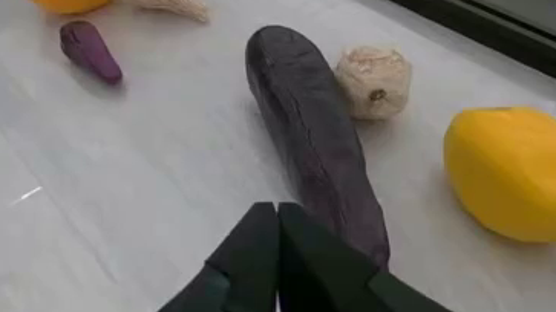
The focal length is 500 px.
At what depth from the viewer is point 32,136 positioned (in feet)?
0.855

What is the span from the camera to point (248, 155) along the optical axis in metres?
0.260

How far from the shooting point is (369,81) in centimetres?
25.2

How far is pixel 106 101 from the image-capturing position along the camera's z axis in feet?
0.927

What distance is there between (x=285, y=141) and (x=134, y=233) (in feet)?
0.270

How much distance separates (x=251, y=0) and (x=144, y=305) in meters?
0.241

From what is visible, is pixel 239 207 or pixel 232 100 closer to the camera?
pixel 239 207

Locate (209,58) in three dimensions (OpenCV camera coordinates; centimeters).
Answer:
(-4.5, -6.2, 31.3)

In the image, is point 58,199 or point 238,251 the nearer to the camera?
point 238,251

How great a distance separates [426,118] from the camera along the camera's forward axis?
28.4 cm

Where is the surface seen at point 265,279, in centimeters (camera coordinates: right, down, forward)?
(-0.2, 1.7, 7.0)

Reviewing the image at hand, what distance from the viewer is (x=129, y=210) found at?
0.761 ft

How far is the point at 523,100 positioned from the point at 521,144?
0.099 meters

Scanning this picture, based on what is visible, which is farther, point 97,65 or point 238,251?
point 97,65

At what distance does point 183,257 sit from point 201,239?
1.2 cm

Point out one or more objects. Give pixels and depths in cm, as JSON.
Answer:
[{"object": "larger eggplant", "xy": [316, 139], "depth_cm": 22.5}]

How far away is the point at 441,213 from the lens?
241 mm

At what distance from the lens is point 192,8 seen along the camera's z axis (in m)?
0.333
